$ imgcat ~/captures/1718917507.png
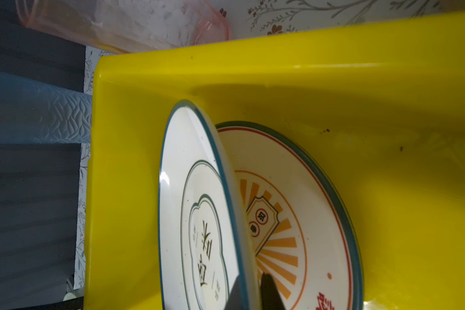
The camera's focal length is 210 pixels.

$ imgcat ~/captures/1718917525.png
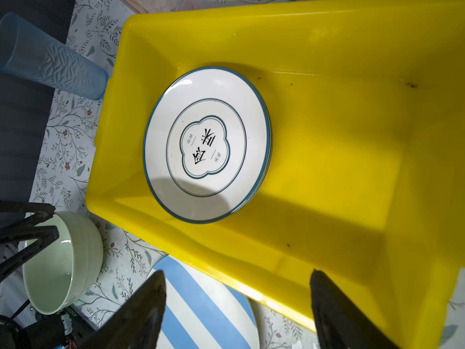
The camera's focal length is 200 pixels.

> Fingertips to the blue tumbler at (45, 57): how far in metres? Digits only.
0.432
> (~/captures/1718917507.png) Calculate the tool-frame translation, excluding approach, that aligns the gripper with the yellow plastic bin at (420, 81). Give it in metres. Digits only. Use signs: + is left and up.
[-0.048, +0.081]
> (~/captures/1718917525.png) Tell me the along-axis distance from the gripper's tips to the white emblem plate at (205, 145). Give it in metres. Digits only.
0.205
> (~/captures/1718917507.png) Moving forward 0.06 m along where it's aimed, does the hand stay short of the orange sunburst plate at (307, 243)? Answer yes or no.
no
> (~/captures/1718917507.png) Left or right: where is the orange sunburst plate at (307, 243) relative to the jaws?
right
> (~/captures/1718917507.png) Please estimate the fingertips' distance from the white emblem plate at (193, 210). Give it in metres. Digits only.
0.089
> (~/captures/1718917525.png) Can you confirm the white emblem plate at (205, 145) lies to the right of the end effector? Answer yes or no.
no
